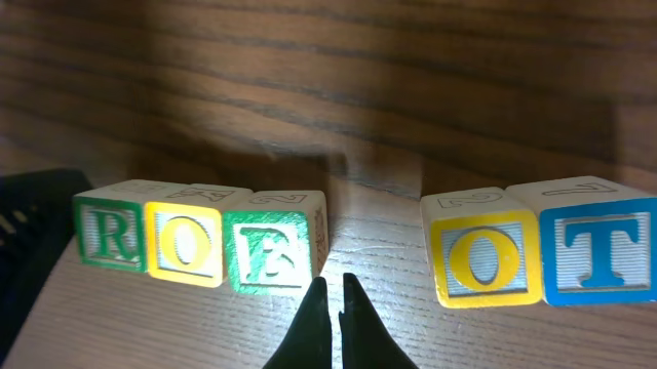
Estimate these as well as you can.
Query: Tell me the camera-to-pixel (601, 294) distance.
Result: About 93 mm from the camera.
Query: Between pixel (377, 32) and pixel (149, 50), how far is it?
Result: 93 mm or so.
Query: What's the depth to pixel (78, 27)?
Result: I'd say 141 mm.
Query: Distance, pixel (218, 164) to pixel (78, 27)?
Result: That's roughly 84 mm.
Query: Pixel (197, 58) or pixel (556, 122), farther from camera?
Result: pixel (197, 58)
